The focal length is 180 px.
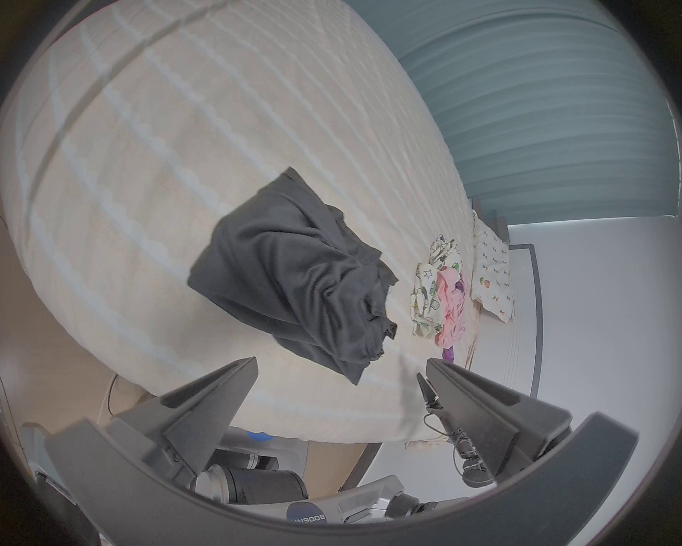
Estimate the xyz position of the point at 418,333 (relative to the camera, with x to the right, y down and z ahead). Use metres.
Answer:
(0.200, 0.154, 0.438)

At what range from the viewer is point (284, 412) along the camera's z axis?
20.6 cm

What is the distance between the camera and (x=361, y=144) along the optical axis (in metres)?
0.327

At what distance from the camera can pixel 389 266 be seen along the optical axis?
1.220ft

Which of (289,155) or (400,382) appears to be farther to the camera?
(400,382)

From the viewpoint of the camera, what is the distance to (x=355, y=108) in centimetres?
32.4

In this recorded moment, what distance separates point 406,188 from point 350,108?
24.1 centimetres

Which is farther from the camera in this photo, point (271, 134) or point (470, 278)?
point (470, 278)

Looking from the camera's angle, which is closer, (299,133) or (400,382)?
(299,133)

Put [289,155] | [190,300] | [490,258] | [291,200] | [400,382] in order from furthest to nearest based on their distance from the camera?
[490,258] > [400,382] > [289,155] > [291,200] > [190,300]

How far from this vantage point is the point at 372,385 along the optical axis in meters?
0.328

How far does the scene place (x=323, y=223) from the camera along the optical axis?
219 mm

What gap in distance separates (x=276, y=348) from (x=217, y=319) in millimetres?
78

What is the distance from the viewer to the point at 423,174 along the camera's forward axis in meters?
0.539

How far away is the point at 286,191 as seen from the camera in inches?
7.77

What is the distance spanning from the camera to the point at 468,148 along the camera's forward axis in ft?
3.473

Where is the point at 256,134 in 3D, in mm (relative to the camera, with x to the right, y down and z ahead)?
(-110, -181, 191)

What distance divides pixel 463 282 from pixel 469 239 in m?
0.518

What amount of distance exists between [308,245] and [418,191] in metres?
0.445

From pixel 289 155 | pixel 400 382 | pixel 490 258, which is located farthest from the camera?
pixel 490 258

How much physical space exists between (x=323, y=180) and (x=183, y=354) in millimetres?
287

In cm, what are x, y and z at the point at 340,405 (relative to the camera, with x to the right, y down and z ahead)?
(0.0, 22.1, 27.1)

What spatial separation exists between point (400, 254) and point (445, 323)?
287 mm
